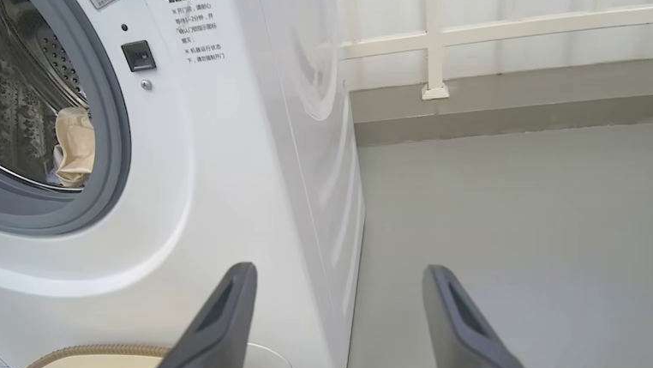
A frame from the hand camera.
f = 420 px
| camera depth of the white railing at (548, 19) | 969 mm. |
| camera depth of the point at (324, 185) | 479 mm. |
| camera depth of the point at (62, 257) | 463 mm. |
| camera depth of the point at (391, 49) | 1039 mm. |
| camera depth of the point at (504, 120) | 1028 mm. |
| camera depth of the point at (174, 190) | 384 mm. |
